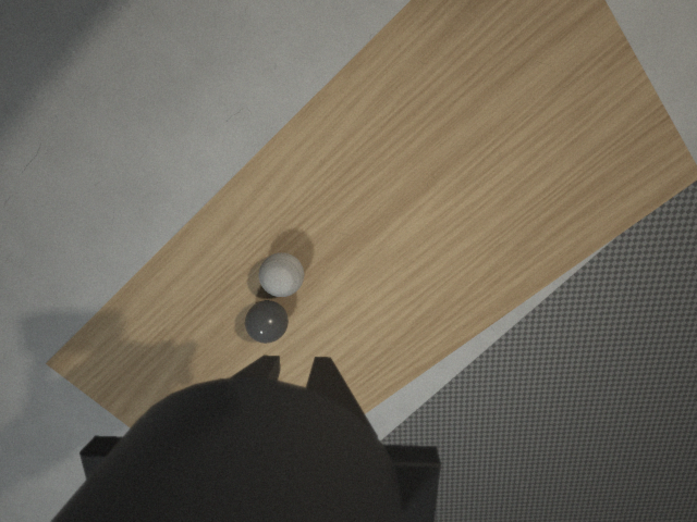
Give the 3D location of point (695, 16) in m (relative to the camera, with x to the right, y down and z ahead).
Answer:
(0.286, -0.202, 0.275)

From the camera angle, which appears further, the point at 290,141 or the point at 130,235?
the point at 130,235

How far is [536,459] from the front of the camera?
141.6 cm

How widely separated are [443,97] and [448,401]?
1.296 m

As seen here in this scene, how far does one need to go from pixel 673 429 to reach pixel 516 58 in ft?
5.976

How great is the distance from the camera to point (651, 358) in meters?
1.267

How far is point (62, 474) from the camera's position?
426 millimetres

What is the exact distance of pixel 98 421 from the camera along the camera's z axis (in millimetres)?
401

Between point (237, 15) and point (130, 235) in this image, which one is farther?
point (130, 235)

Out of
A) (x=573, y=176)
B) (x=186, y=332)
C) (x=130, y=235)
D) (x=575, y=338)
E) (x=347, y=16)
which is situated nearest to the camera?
(x=347, y=16)

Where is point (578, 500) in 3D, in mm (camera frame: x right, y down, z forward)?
(1025, 1069, 1483)

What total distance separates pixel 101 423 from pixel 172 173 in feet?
1.052

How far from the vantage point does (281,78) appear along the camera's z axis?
0.291m

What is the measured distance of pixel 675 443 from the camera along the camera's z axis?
1.385 meters

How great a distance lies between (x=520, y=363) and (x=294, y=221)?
4.148ft

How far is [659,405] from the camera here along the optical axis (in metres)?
1.330

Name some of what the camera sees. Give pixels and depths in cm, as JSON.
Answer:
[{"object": "ball", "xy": [281, 274], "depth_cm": 30.0}]

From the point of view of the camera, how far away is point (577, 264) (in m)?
0.339
